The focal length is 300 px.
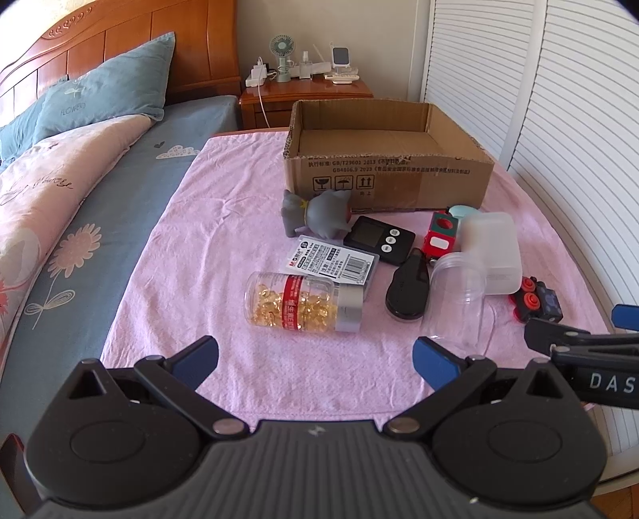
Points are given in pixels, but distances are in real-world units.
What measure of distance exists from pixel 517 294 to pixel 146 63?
4.137 feet

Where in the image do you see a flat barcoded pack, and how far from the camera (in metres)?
(336, 262), 0.291 metres

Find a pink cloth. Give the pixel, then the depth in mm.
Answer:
(224, 240), 332 mm

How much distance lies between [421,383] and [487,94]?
93.7 cm

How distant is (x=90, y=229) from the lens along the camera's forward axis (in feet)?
1.588

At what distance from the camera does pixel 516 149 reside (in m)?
0.610

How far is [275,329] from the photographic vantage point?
0.834 feet

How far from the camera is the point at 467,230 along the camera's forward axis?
285 mm

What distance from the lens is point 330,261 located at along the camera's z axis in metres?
0.292

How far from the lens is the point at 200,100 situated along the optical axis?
98.3cm

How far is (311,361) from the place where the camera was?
0.765ft

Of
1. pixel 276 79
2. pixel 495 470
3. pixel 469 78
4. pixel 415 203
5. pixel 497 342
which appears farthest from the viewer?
pixel 276 79

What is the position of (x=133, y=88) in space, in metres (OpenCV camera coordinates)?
(-0.648, -0.636, 0.760)

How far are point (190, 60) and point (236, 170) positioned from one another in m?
0.911

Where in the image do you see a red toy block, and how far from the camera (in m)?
[439, 236], 0.264 m

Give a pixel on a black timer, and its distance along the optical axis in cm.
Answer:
[380, 238], 31.5 cm

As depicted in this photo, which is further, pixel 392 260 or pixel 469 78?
pixel 469 78

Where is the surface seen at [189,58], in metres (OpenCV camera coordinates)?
(-0.508, -0.843, 0.895)

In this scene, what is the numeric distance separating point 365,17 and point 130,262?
1342mm

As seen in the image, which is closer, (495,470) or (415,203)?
(495,470)

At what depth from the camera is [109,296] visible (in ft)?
1.245
